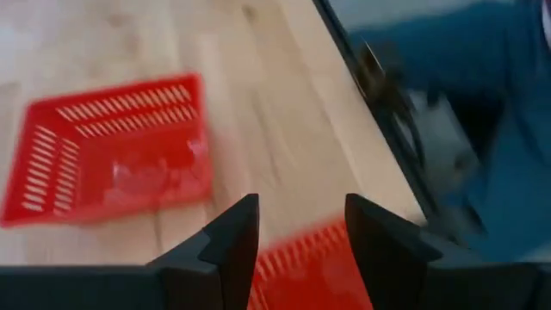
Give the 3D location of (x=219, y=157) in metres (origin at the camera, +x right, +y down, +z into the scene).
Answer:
(-0.057, 0.000, 0.276)

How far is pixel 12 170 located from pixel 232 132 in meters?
0.179

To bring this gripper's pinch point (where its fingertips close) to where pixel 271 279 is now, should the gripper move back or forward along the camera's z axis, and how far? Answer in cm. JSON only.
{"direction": "forward", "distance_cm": 11.7}

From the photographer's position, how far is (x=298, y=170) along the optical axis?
0.877 ft

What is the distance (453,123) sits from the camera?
292mm

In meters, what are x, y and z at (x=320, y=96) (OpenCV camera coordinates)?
(0.046, -0.067, 0.303)

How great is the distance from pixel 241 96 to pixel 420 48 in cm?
22.3

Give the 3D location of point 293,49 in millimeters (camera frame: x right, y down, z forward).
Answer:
(18, -129, 334)

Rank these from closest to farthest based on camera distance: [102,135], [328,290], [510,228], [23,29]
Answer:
[328,290] < [510,228] < [102,135] < [23,29]

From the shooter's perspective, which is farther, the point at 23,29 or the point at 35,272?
the point at 23,29

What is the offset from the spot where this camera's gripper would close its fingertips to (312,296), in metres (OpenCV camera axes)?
(0.017, 0.092, 0.112)

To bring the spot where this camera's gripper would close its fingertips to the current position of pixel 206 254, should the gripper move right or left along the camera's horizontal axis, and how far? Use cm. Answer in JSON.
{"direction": "left", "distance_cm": 2.6}

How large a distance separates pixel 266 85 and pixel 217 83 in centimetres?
5.6

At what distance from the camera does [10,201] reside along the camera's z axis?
207 mm

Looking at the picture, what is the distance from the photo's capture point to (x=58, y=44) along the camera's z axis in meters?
0.350

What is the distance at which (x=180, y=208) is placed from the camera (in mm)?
255

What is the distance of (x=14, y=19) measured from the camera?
0.371 m

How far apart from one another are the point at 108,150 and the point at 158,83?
0.309 feet

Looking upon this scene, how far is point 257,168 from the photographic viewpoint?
27.0 cm

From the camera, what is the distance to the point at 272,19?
14.01 inches

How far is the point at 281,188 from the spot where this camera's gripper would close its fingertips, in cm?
15.1

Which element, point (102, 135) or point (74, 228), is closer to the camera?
point (74, 228)

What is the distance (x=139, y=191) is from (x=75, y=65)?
19.8 centimetres

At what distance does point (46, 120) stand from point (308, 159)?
24.2 centimetres

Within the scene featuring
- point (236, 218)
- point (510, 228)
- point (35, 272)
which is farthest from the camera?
point (510, 228)

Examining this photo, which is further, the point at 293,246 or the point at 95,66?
the point at 95,66

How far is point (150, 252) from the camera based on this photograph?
240 mm
